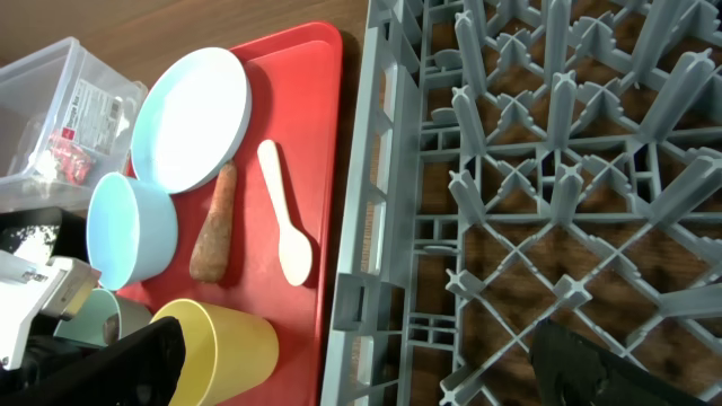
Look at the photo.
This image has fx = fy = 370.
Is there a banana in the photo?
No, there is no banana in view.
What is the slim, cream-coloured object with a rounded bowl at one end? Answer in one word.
Spoon
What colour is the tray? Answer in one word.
Red
how much distance between gripper fingers and the grey pegged dishwasher rack seen at 509,169
In centimeters, please. Return JSON.
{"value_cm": 20.2}
